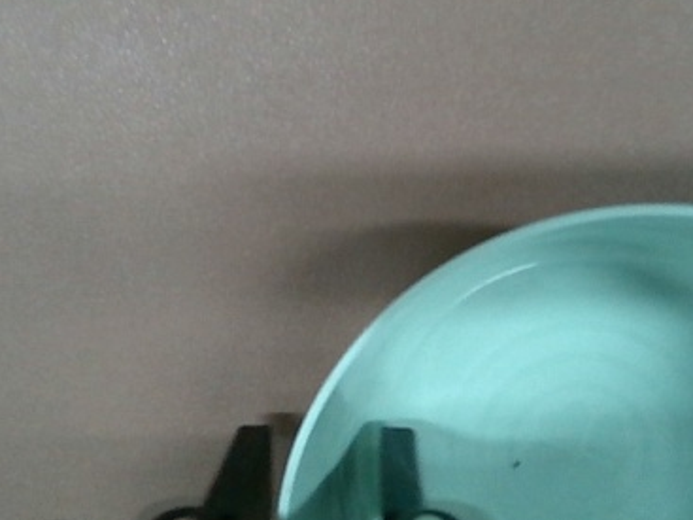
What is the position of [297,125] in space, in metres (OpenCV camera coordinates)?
(-0.010, -0.028, 0.153)

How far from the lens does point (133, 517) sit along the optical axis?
0.172m

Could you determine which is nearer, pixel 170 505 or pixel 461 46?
pixel 461 46

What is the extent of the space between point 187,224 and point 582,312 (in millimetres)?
86

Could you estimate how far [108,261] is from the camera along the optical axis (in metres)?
0.161

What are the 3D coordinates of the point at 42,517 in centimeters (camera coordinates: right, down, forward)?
(-7.0, 5.9, 17.3)

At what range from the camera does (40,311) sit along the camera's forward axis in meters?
0.164

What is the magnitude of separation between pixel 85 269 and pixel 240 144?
44 mm

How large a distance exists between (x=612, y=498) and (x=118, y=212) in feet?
0.413

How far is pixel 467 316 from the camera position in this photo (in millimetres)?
157

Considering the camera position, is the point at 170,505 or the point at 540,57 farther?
the point at 170,505

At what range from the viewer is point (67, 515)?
0.173 meters

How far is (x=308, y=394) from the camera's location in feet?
0.539

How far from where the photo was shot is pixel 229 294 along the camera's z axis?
16.1 centimetres

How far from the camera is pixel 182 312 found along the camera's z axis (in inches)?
6.39

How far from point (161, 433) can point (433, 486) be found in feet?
0.203

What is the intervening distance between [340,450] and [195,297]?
46 mm

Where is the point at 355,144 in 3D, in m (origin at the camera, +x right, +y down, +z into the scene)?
(0.002, -0.024, 0.153)

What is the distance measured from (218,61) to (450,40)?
4.9cm

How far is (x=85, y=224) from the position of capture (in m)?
0.160
